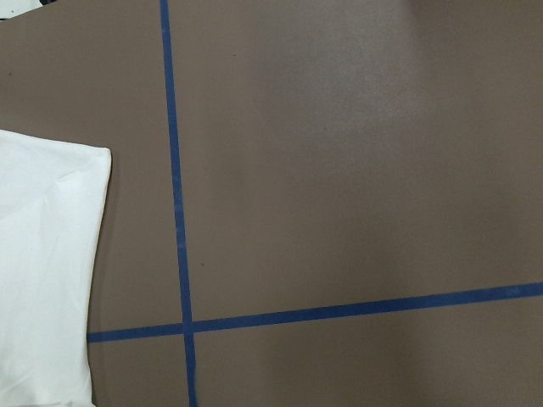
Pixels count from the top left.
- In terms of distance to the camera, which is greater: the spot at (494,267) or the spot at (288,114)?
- the spot at (288,114)
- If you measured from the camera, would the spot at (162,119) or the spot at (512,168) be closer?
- the spot at (512,168)
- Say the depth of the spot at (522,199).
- 12.5 in
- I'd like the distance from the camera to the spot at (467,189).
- 13.0 in
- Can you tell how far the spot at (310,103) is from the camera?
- 14.8 in
